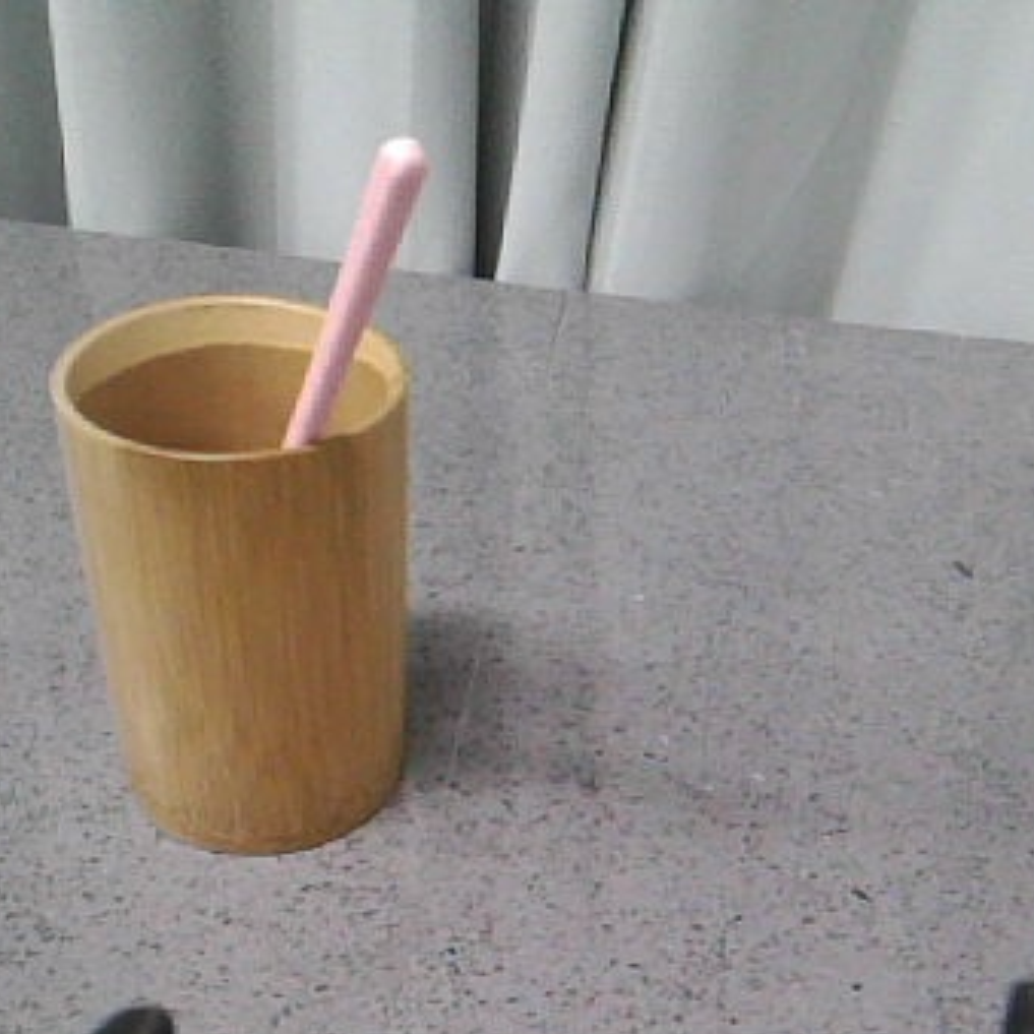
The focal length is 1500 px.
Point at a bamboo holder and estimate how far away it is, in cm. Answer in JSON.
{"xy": [245, 562], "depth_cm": 34.6}
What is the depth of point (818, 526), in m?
0.564
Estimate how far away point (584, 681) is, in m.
0.484
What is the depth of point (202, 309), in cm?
38.6
